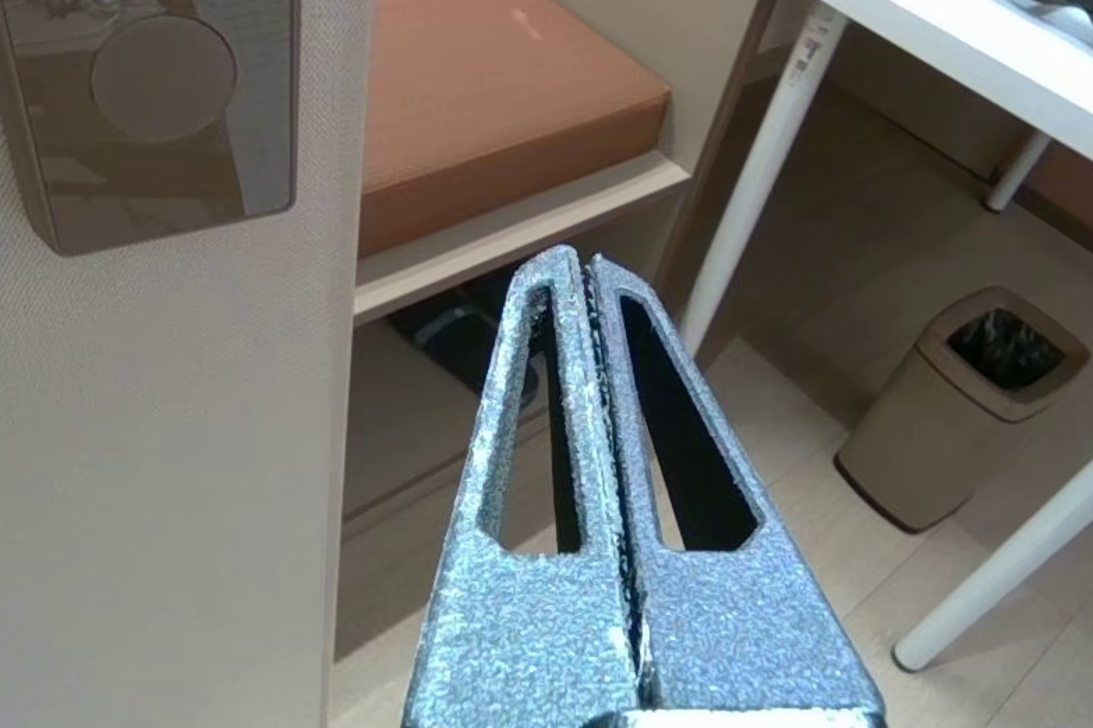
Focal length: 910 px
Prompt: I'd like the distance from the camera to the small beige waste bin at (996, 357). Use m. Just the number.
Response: 1.225

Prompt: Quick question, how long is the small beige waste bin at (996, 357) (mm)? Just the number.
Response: 347

